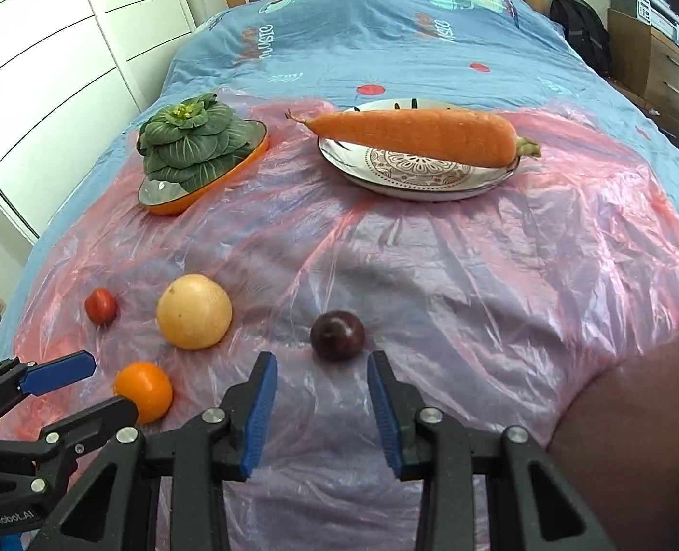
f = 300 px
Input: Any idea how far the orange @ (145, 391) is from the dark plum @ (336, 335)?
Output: 12.0 cm
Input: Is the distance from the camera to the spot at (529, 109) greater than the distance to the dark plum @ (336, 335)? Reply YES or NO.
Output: YES
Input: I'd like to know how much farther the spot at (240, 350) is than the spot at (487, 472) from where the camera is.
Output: 10.1 cm
